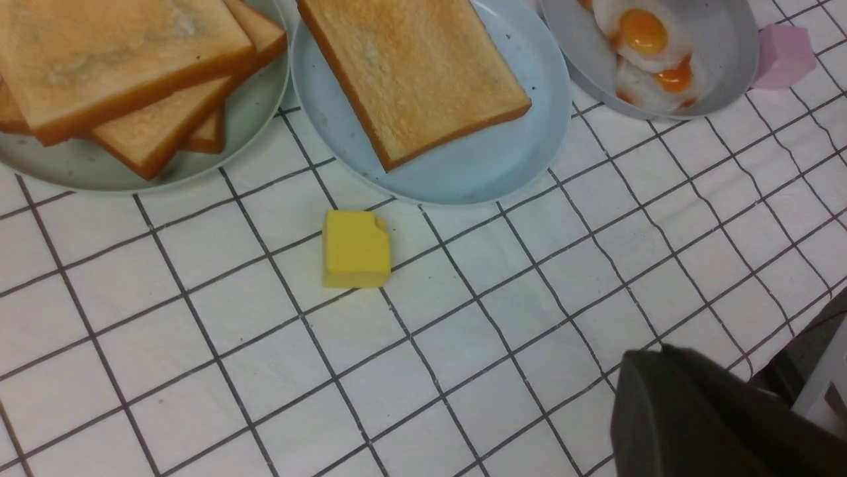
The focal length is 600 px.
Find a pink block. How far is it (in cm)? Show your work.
Pixel: (785, 57)
Opposite edges: (782, 89), (790, 26)
Size in pixels = sqrt((790 - 782)**2 + (89 - 26)**2) = 64 px
Real size ~ 4.8 cm
Depth = focal length * real size / size in pixels = 600 * 4.8 / 64 = 45.0 cm
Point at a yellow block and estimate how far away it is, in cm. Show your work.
Pixel: (355, 248)
Opposite edges: (357, 211), (357, 288)
Size in pixels = 288 - 211 = 77 px
Real size ~ 4.4 cm
Depth = focal length * real size / size in pixels = 600 * 4.4 / 77 = 34.3 cm
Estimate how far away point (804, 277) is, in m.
0.432
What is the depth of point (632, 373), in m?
0.105
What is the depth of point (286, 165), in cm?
36.2
